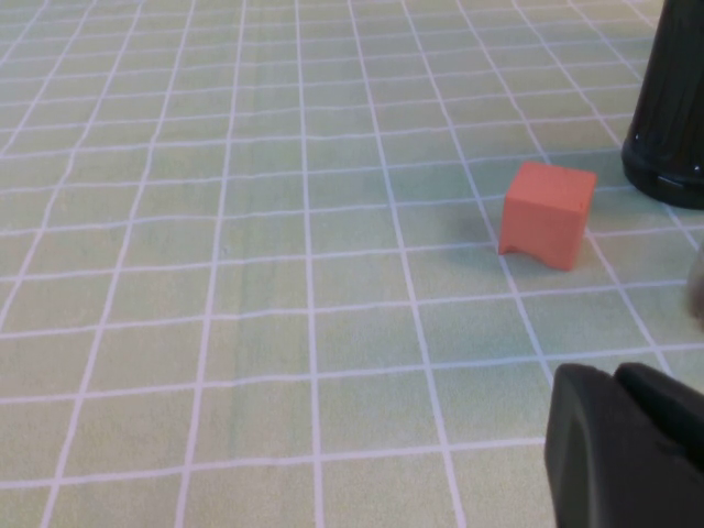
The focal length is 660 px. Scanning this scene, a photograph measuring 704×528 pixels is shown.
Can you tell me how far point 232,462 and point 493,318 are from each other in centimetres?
13.0

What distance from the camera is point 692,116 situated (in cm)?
32.1

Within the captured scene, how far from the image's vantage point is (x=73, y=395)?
10.97 inches

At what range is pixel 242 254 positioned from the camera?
1.118 ft

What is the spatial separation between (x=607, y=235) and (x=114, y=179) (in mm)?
279

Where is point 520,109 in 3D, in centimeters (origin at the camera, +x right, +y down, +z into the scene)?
(11.4, -10.8, 44.1)

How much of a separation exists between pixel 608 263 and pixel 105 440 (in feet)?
0.786

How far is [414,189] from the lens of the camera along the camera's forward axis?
1.239ft

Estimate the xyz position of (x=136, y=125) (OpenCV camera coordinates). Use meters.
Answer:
(-0.141, -0.099, 0.448)

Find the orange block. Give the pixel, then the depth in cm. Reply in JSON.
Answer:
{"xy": [547, 215], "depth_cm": 30.5}

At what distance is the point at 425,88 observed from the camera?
0.471 meters

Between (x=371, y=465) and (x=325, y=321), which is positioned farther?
(x=325, y=321)

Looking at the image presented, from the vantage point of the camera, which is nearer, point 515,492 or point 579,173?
point 515,492

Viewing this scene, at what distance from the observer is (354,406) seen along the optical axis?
26.6 centimetres

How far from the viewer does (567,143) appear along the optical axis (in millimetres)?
406

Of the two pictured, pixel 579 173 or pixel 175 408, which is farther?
pixel 579 173

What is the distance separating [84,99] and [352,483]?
365 millimetres

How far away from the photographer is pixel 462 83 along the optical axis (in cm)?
47.4
